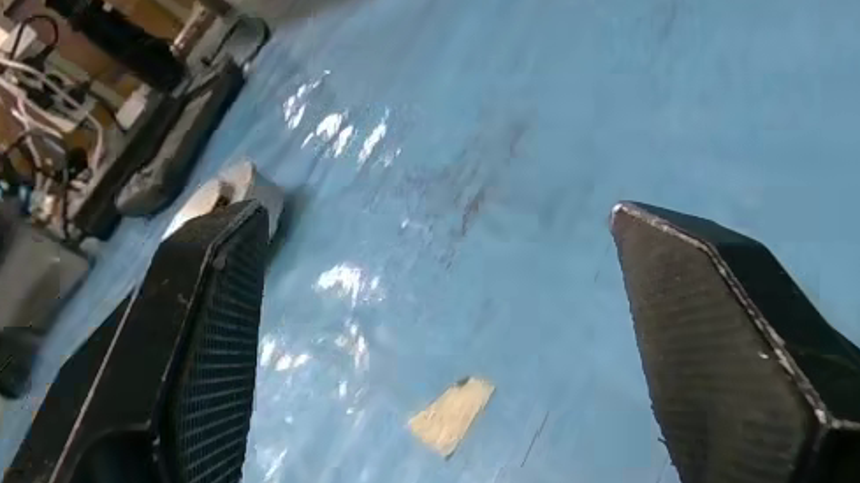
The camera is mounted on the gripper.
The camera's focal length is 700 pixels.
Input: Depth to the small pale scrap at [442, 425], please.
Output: 8.0 in
